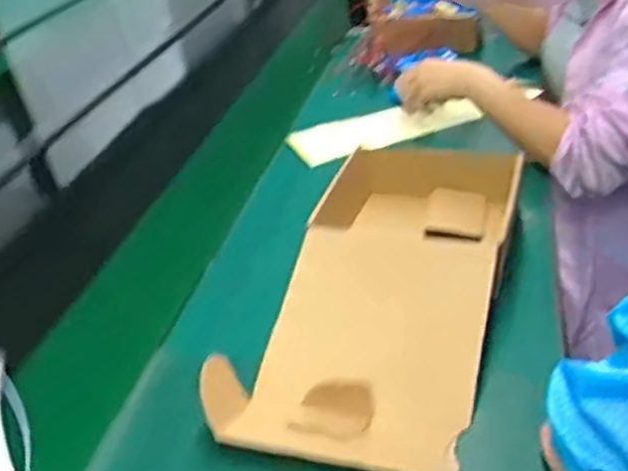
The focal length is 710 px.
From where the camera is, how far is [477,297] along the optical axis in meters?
0.664

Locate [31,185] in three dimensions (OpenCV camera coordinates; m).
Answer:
(-0.692, -0.120, 1.842)

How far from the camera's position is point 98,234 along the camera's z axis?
79.56 inches

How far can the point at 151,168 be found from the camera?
2078 mm

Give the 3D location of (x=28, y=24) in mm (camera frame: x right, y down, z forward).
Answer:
(-941, -697, 2509)

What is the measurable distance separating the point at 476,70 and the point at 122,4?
2043 millimetres

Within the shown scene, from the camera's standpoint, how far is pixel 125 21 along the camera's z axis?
8.842 feet

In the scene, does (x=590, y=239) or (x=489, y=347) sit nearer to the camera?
(x=489, y=347)

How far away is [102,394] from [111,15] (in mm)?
1871

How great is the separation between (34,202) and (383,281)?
1.426 metres

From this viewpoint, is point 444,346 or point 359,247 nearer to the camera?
point 444,346

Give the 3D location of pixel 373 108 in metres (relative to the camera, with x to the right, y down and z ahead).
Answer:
(0.098, -0.205, 1.163)

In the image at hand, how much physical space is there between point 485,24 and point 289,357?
2.580 ft

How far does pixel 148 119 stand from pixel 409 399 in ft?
5.314

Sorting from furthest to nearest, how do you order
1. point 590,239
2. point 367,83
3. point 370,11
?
1. point 370,11
2. point 367,83
3. point 590,239

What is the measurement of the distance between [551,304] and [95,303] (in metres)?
0.772

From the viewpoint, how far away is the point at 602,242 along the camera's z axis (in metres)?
0.938

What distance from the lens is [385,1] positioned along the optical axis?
1.350m

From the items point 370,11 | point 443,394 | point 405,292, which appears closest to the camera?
point 443,394

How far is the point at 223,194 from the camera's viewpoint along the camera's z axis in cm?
125.5

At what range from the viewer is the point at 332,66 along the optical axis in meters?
1.191

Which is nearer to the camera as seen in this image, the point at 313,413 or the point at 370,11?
the point at 313,413

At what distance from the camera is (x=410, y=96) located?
1.059 meters
